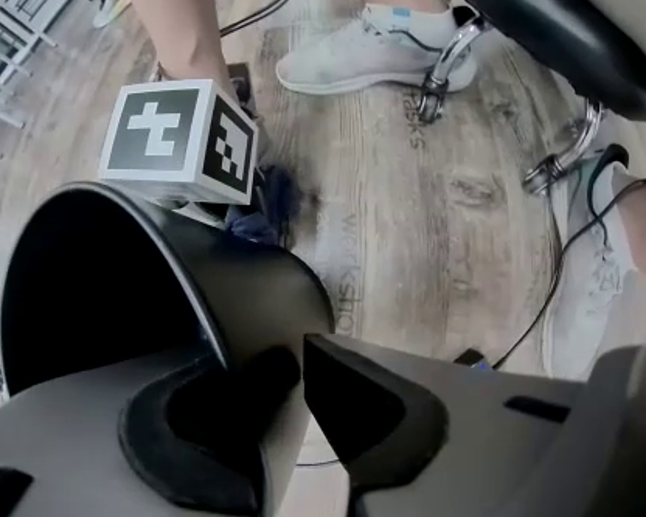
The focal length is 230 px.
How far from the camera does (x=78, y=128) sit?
15.26 inches

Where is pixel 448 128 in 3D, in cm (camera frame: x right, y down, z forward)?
(19.2, -18.4, 30.1)

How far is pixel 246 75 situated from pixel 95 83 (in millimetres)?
764

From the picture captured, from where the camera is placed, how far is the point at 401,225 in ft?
0.995

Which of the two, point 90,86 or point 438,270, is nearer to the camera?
point 438,270

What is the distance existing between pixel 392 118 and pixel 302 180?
166 mm

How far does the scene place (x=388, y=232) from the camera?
0.999ft

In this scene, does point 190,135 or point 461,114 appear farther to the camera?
point 461,114

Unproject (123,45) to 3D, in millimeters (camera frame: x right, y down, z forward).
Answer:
(-627, -676, 392)

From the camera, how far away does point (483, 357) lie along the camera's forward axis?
257 mm

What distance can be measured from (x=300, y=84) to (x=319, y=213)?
0.214 metres

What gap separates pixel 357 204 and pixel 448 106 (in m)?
0.216

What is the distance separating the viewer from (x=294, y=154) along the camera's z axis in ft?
1.053

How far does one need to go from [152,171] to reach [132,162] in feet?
0.051

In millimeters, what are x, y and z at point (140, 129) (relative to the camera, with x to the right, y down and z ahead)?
(-98, -68, 91)

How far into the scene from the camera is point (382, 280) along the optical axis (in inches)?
11.91

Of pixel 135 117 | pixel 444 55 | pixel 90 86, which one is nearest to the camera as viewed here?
pixel 135 117

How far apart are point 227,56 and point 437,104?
411 mm

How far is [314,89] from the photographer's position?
309mm

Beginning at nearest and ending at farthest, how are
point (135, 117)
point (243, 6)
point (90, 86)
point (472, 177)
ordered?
1. point (135, 117)
2. point (472, 177)
3. point (243, 6)
4. point (90, 86)

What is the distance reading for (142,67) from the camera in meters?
0.372

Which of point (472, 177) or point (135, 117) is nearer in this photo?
point (135, 117)

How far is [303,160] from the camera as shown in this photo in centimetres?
31.9
